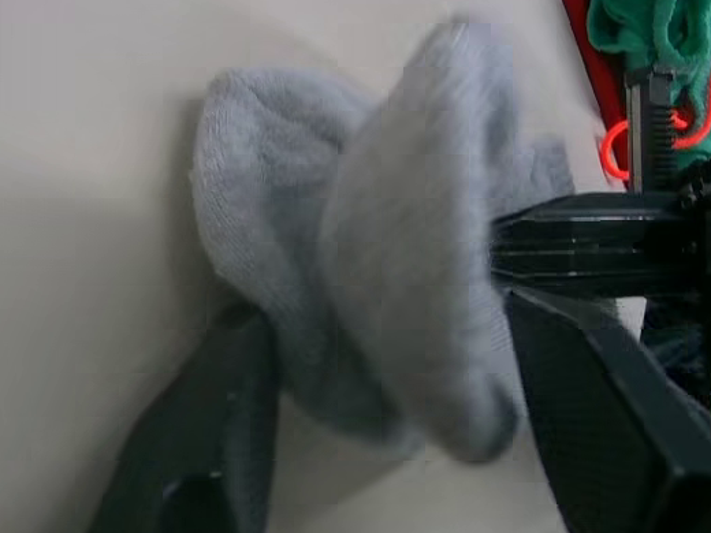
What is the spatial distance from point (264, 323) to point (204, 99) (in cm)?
4.5

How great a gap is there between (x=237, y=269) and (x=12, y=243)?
0.03 meters

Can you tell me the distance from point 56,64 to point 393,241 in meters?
0.06

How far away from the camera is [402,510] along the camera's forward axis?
0.386 ft

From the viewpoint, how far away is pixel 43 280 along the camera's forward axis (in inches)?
2.88

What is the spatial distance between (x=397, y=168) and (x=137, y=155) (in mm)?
45

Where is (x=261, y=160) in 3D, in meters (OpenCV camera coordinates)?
(-0.017, -0.019, 0.099)

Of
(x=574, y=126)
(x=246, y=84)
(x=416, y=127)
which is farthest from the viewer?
(x=574, y=126)

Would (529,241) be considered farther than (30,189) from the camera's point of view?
Yes

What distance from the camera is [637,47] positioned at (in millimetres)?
322

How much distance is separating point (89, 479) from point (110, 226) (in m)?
0.04

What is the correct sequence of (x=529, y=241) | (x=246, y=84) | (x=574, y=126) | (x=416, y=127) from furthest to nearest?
(x=574, y=126)
(x=529, y=241)
(x=246, y=84)
(x=416, y=127)

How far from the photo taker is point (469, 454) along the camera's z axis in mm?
79

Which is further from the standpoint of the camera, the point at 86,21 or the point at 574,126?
the point at 574,126

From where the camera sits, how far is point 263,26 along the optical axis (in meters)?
0.12

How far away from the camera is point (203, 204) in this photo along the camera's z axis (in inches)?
3.51

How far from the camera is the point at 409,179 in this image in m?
0.07

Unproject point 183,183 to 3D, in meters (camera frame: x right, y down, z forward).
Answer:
(-0.030, -0.014, 0.092)

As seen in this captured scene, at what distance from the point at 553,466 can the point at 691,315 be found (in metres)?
0.11

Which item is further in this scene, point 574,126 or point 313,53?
point 574,126

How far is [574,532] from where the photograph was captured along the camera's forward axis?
73 millimetres

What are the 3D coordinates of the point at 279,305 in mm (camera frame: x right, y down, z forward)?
(-13, 6, 88)

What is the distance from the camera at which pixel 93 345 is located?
0.08m
